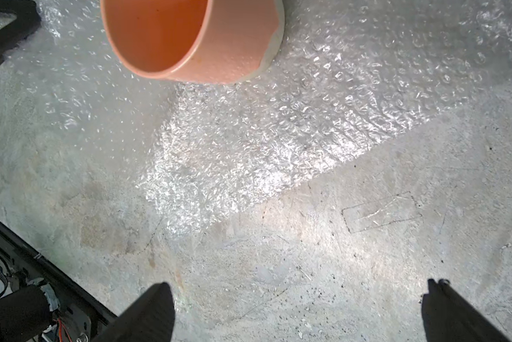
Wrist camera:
If a tag for the gripper must sit beside it facing the mug at column 161, row 10, should it go on the gripper's left or right side?
Left
Which way should I slide the picture under the crop box to centre the mug at column 161, row 10, right or left?
Right
